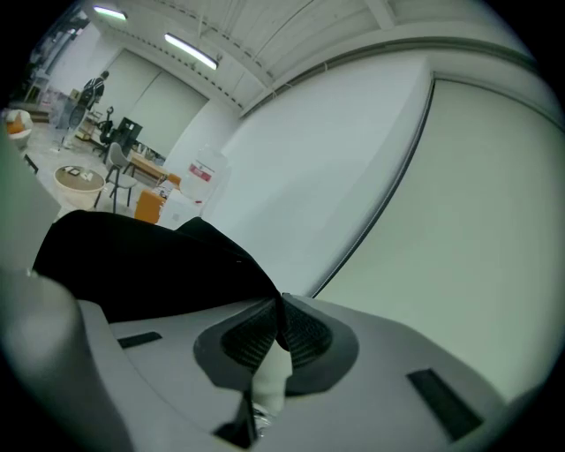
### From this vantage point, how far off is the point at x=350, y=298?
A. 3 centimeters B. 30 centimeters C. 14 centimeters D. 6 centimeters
B

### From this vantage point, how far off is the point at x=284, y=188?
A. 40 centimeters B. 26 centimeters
A

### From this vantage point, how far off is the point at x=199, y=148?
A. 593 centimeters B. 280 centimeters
B

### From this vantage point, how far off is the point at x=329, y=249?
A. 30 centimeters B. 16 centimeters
A

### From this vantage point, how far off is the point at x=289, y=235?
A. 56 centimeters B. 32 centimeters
B

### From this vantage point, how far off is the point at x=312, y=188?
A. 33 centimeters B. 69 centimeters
A

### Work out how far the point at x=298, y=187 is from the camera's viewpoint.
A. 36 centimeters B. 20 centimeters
A

